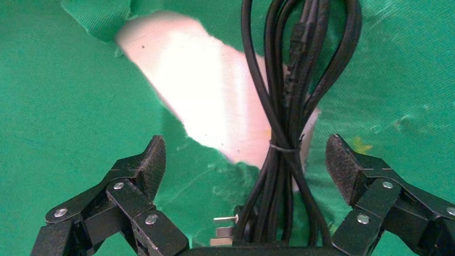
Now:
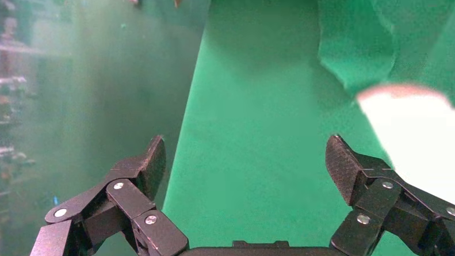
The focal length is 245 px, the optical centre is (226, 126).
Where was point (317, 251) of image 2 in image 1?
on the gripper
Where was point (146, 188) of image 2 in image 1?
on the gripper
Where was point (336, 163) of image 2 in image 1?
on the gripper
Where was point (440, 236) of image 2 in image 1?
on the gripper
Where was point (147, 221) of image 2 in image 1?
on the gripper
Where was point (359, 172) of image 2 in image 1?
on the gripper
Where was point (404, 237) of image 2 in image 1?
on the gripper
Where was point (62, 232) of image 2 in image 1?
on the gripper
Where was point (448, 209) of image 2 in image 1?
on the gripper
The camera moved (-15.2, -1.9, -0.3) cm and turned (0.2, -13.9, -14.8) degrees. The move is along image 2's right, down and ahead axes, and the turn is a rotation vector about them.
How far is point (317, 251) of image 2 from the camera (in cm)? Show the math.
Same point in image 1: it moves with the camera, so can't triangulate
Depth ~ 7.2 cm
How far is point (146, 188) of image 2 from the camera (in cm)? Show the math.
Same point in image 1: it moves with the camera, so can't triangulate
Depth ~ 12.1 cm
